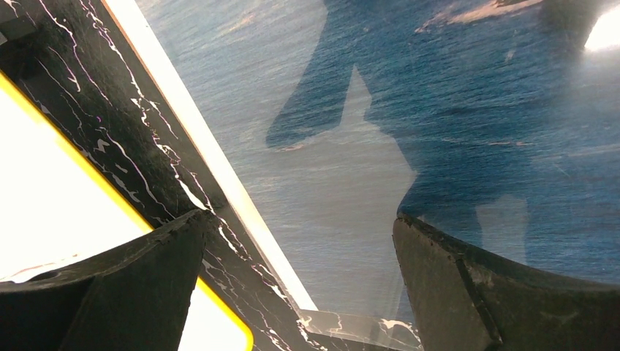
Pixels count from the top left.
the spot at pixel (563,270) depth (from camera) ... 5.1 inches
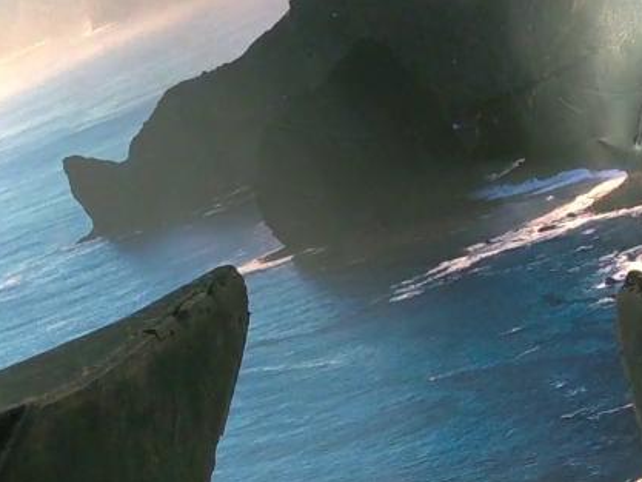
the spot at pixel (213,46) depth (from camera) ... 7.3 inches
